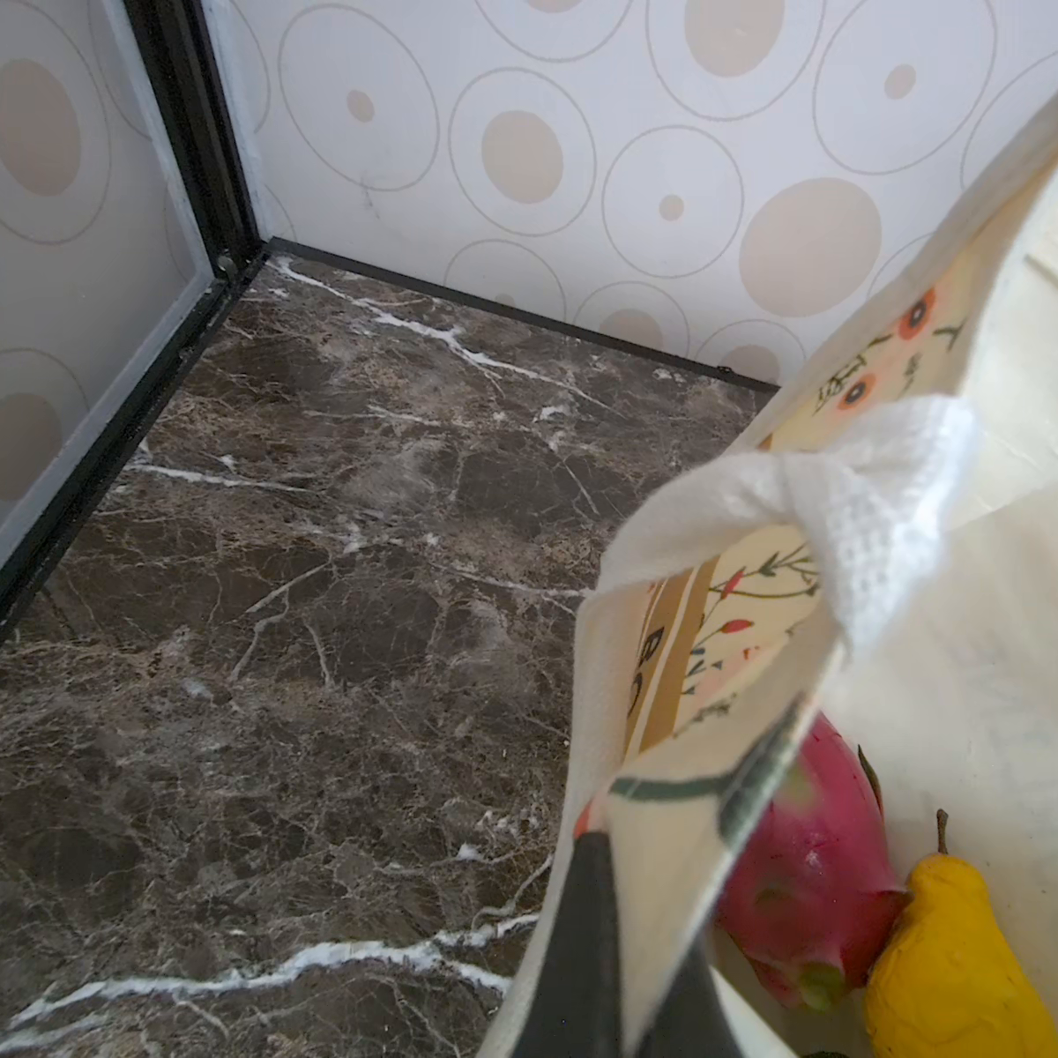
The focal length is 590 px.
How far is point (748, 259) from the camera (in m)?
0.465
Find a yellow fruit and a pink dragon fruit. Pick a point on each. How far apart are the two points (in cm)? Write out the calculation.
Yellow fruit: at (948, 1001), depth ≈ 21.6 cm
Pink dragon fruit: at (813, 894), depth ≈ 23.3 cm
Offset across the image ≈ 5.1 cm
Depth offset = 23.3 - 21.6 = 1.7 cm
Distance = √(offset across the image² + depth offset²) = √(5.1² + 1.7²) = 5.4 cm
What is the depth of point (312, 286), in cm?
43.6
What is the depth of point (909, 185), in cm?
41.6
